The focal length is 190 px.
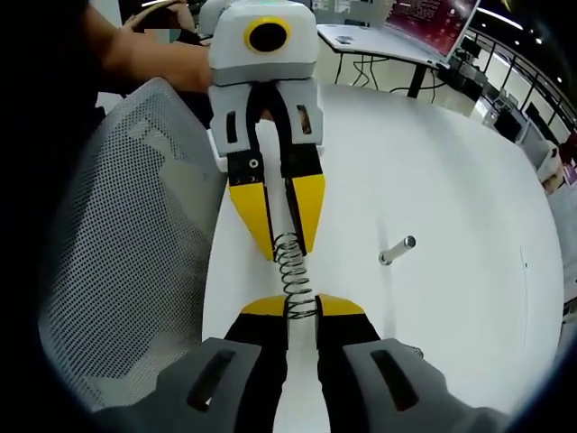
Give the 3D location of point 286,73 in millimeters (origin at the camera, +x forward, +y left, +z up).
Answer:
(104, 6, 94)

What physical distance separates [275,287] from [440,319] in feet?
0.661

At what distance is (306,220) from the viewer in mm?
128

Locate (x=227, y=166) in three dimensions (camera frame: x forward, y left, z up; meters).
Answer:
(0.123, 0.047, 0.032)

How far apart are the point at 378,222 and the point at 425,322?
0.138 m

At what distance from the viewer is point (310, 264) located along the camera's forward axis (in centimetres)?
19.4

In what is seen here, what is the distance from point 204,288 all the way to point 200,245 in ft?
0.188

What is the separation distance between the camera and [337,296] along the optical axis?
0.177 meters

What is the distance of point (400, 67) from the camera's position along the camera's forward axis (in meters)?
0.501

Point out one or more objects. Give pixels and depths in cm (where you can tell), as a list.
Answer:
- bare pin (396, 252): 16.2 cm
- held spring (293, 271)

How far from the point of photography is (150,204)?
161 mm

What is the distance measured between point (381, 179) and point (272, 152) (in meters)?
0.163

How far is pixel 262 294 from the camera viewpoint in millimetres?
179

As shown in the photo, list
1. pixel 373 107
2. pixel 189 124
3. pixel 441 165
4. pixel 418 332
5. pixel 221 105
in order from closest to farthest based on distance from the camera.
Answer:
pixel 221 105, pixel 418 332, pixel 189 124, pixel 441 165, pixel 373 107

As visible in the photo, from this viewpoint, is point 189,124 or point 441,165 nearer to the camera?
point 189,124

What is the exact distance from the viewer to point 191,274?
20.3cm

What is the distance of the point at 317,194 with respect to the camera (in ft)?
0.417

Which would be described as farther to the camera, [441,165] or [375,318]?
[441,165]
